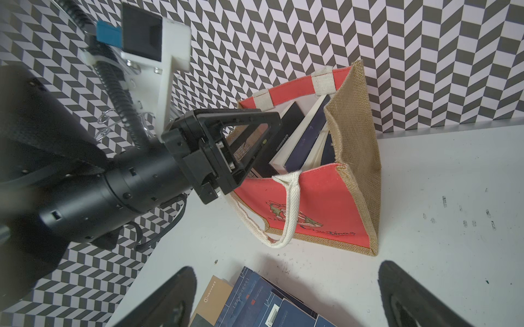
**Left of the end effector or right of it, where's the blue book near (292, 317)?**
right

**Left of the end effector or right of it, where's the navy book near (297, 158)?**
right

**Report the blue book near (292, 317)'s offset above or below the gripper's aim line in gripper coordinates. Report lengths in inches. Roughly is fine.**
9 inches down

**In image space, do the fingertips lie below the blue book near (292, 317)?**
no

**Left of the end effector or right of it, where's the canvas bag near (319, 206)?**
right

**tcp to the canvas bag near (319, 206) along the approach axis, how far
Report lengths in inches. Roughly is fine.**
5 inches

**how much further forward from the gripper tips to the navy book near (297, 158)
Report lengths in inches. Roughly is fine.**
7 inches

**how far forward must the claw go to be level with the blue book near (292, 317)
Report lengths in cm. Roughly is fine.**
9 centimetres

